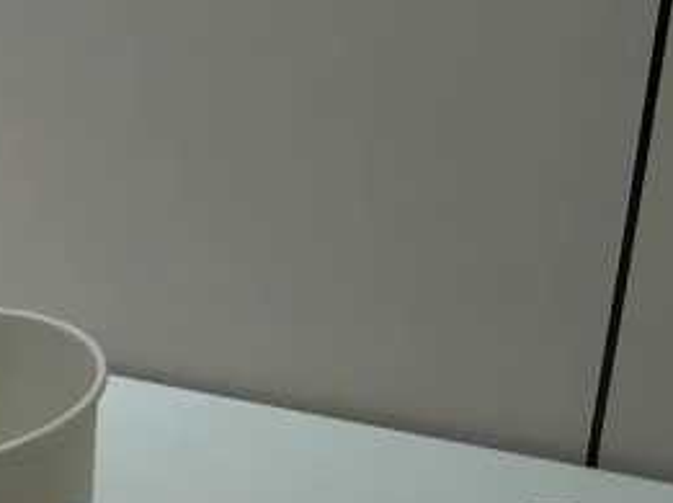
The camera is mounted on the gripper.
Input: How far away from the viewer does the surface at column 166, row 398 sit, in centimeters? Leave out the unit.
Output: 48.2
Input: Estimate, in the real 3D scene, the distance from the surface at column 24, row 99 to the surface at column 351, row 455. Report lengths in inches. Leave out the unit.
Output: 8.7
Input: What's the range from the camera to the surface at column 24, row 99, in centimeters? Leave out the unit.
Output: 46.6
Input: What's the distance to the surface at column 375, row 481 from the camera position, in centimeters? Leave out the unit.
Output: 42.4
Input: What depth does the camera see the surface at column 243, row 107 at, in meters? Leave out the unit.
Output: 0.437
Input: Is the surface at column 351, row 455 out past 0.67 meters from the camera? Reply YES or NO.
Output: NO
